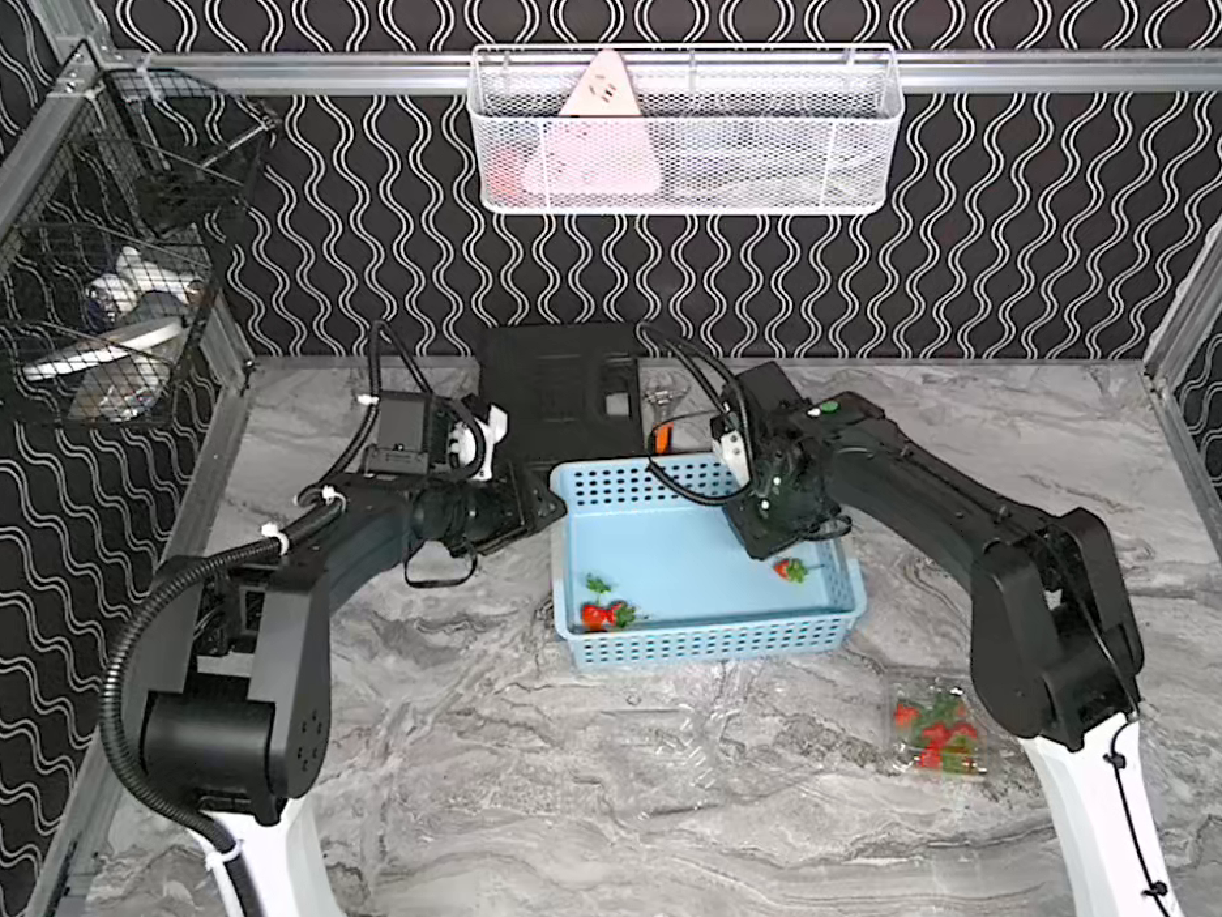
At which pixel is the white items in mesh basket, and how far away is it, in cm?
(133, 315), 86.6 cm
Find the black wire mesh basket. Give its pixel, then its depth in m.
(90, 301), 0.851 m
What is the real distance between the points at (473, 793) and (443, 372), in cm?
54.4
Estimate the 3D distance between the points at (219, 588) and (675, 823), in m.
0.484
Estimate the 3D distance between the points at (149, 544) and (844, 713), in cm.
76.4
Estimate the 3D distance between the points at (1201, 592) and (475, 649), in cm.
75.6
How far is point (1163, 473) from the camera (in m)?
1.123
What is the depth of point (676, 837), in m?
0.863
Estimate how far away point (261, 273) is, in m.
1.162
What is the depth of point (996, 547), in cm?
61.8
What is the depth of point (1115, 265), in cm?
114.9
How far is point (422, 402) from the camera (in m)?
0.804
